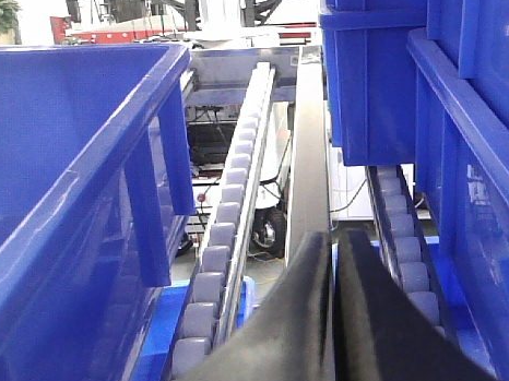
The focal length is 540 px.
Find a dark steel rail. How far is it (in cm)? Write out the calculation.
Pixel: (308, 154)
Opposite edges: (292, 159), (327, 161)
Size in pixels = √((327 - 292)² + (161 - 159)²) = 35 px
Actual size ≈ 4.0 cm
Depth = focal length × actual size / size in pixels = 540 × 4.0 / 35 = 61.7 cm
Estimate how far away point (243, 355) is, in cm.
7.0
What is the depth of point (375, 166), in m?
0.623
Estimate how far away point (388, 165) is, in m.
0.619
